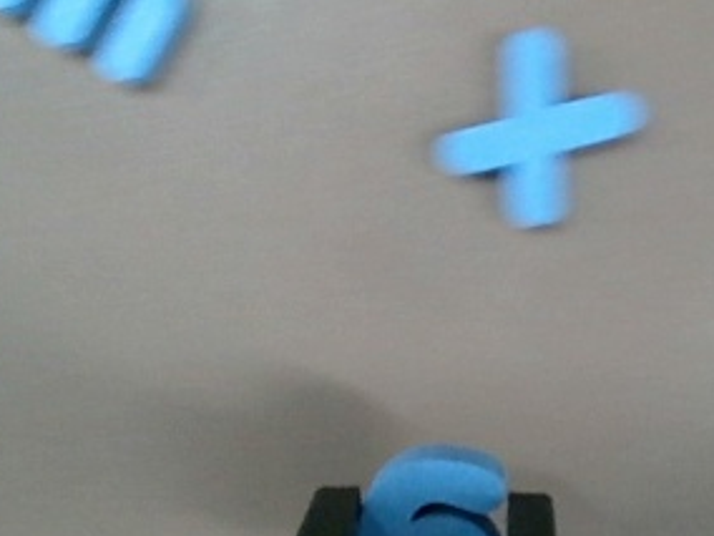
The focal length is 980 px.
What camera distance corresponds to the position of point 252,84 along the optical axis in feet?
0.633

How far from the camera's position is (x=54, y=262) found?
19.9 cm

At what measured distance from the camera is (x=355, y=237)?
193 mm

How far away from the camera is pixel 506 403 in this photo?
19.2cm

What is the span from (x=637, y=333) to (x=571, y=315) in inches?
0.53

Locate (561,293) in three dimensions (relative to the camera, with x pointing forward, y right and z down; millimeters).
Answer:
(190, 41, 5)

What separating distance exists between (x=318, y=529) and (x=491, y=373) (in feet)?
0.179

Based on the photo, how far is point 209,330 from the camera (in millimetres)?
197

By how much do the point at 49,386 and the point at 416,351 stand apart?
0.072m

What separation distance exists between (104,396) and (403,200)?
0.070 metres

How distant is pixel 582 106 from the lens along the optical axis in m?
0.181

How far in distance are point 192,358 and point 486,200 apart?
0.214 ft

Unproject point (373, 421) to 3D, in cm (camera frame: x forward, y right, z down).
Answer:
(19.5, 0.4, 3.0)

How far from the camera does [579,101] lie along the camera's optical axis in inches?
7.12

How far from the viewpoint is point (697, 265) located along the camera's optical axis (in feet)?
0.612

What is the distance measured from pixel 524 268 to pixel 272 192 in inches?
2.02

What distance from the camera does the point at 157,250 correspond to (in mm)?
197

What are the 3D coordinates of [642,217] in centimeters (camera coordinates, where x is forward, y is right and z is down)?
(18.7, 5.6, -1.0)
